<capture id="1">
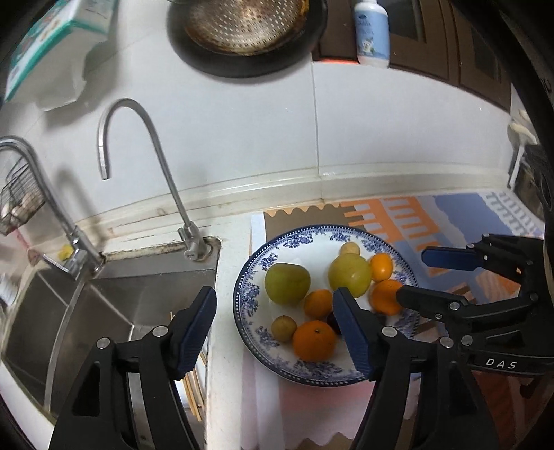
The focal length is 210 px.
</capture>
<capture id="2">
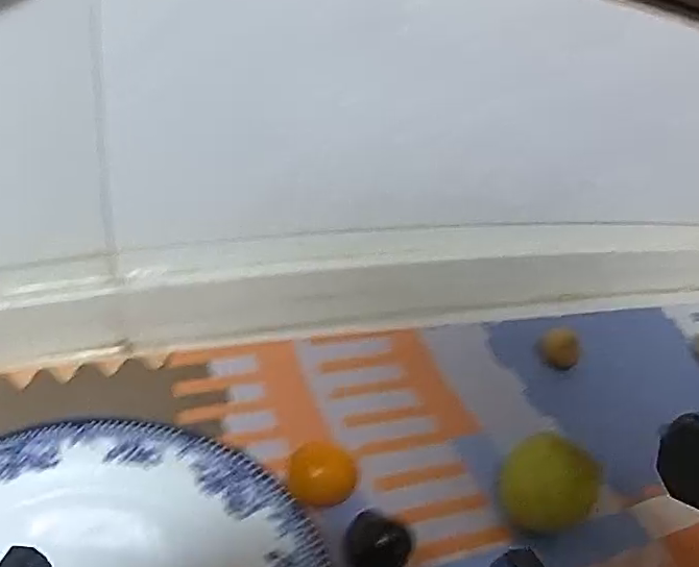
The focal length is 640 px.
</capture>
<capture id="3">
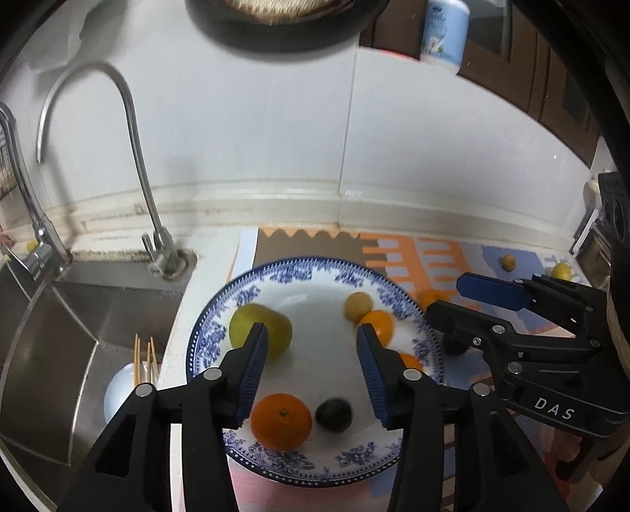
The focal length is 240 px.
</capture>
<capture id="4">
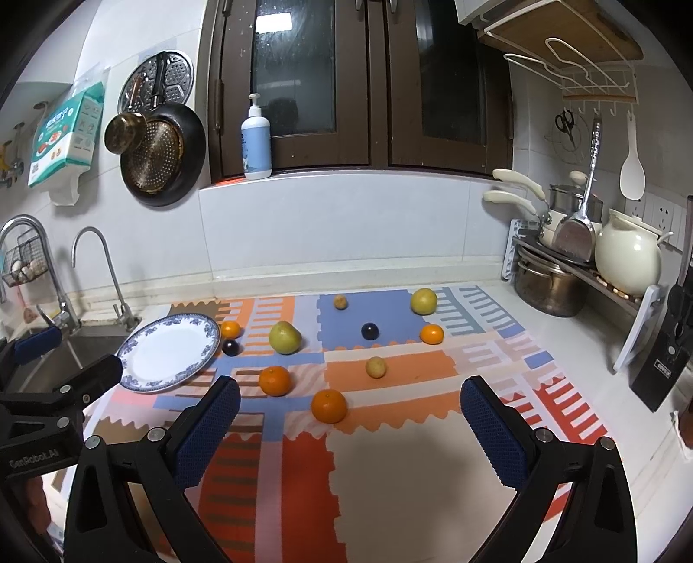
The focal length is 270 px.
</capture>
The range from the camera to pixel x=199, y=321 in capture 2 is 411mm.
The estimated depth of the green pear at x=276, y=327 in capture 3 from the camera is 170mm.
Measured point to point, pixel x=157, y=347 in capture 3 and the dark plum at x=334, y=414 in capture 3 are 317mm apart.
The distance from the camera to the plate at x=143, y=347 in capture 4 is 380mm.
